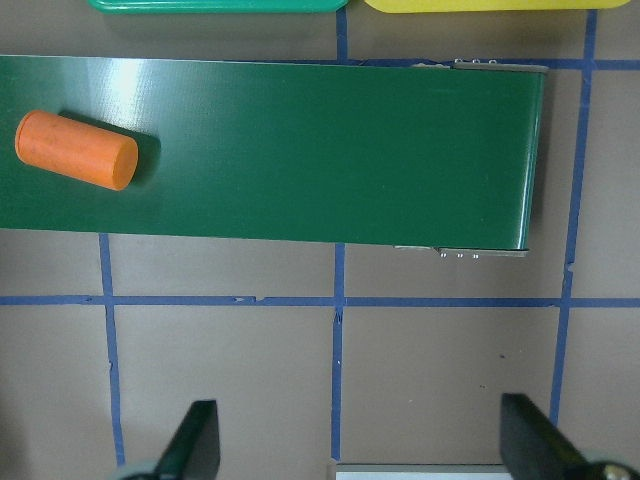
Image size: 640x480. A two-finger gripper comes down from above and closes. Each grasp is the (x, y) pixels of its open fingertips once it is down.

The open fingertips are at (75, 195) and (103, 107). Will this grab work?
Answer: Yes

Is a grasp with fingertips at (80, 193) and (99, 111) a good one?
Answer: Yes

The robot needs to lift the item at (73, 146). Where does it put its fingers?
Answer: [[74, 188], [92, 111]]

